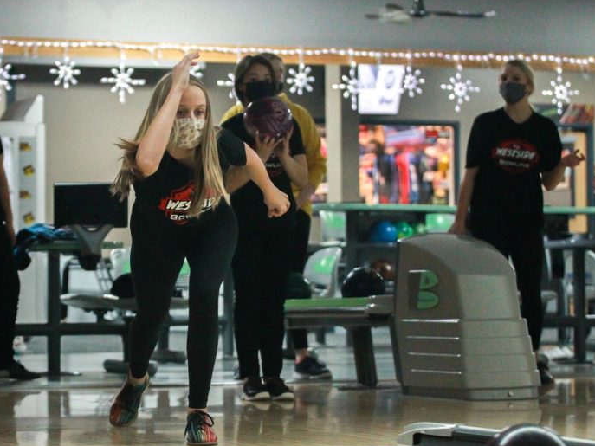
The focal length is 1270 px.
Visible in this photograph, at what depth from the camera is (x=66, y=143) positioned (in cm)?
1432

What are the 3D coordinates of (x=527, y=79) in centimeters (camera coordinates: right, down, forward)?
(101, -63, 563)

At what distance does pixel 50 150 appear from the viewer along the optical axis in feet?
46.9

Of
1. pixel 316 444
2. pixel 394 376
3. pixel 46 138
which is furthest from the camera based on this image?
pixel 46 138

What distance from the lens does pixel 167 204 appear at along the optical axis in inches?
146

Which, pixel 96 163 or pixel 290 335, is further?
pixel 96 163

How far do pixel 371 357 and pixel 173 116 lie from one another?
95.6 inches

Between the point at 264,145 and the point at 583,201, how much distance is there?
1174cm

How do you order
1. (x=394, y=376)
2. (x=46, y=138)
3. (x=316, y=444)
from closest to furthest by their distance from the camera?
(x=316, y=444), (x=394, y=376), (x=46, y=138)

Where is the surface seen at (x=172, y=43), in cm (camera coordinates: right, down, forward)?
(-101, -146, 1032)

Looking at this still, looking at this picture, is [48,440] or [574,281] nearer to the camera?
[48,440]

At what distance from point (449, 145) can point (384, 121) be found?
102 cm

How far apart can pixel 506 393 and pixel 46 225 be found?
2.84 meters

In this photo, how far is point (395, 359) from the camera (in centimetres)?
531

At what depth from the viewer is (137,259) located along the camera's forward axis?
382 cm

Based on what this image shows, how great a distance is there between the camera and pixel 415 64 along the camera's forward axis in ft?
36.7

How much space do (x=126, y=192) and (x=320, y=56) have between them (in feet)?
23.1

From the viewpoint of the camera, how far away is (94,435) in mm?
3790

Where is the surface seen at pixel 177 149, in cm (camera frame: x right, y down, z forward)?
(-35, -21, 370)

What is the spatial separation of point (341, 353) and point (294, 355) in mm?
1025

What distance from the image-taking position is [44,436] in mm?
3742

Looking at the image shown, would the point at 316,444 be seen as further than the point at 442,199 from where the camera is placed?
No

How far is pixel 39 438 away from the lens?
3690 millimetres
